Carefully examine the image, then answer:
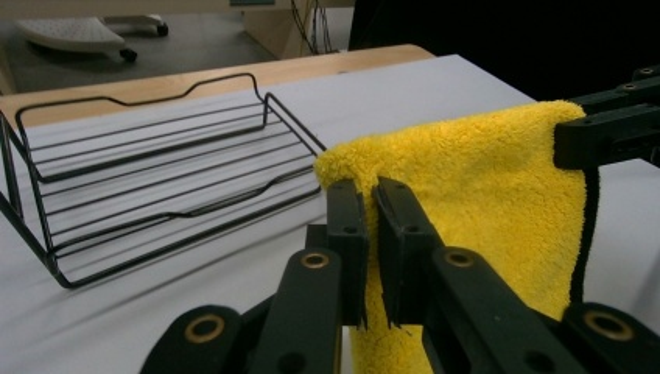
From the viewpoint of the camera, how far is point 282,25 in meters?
1.694

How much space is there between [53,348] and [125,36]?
1.938 metres

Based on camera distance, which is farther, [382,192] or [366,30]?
[366,30]

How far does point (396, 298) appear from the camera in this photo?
0.076 metres

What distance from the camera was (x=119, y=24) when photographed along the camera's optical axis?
5.761 ft

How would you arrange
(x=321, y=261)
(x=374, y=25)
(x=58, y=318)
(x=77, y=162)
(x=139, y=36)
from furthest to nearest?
(x=139, y=36)
(x=374, y=25)
(x=77, y=162)
(x=58, y=318)
(x=321, y=261)

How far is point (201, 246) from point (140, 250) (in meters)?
0.041

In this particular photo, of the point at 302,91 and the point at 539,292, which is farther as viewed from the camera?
the point at 302,91

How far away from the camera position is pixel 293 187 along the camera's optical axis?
314 mm

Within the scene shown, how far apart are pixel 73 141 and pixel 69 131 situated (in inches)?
0.60

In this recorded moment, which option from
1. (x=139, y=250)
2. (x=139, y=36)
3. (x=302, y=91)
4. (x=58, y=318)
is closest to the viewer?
(x=58, y=318)

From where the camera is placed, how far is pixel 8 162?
0.191 m

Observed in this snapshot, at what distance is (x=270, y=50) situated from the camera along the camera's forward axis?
1868 mm

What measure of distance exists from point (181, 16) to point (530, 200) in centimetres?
231.7

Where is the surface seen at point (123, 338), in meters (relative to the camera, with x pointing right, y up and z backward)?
(-0.122, -0.089, -0.197)

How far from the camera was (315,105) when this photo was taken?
16.83 inches

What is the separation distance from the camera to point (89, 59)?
148.3 centimetres

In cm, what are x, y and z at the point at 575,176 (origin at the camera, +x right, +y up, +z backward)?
(11.3, 0.5, -15.4)

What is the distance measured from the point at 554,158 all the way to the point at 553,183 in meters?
0.012

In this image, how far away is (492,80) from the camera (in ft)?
1.967

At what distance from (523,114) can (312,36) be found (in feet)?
5.668

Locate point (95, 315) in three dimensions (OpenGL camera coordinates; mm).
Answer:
(-143, -78, -203)

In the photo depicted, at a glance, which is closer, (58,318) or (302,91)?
(58,318)
